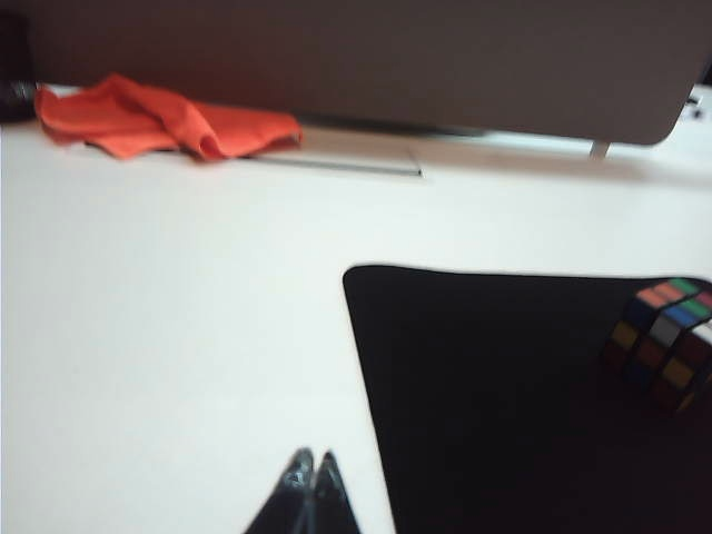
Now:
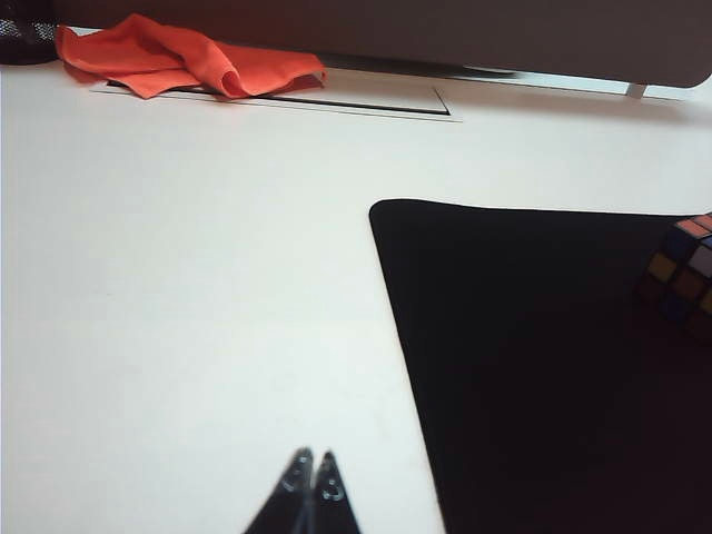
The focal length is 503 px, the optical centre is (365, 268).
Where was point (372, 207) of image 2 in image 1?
[345, 273]
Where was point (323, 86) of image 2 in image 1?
[299, 147]
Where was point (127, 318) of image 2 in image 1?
[94, 398]
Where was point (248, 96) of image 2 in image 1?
[226, 158]
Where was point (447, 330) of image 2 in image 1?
[419, 404]
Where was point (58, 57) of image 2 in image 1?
[36, 117]
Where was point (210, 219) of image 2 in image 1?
[184, 288]
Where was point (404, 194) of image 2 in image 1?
[377, 259]
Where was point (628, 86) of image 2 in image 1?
[591, 144]
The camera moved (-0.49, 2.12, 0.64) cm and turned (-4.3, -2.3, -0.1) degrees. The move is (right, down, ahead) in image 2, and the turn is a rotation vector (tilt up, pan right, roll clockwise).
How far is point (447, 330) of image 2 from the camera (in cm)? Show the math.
In image 1: (419, 404)
Lens distortion: small
Without the rotation = (419, 404) rotated by (4.3, 2.3, 0.1) degrees = (438, 365)
Shift in y = 365 - 330 = 35 px
Pixels from centre = 365 - 268 = 97 px
Depth = (focal length * move down - pixels from centre * move ahead) / shift = (503 * 2.12 - 97 * 0.64) / 35 = (1066.36 - 62.08) / 35 = 1004.28 / 35 = 28.7 cm
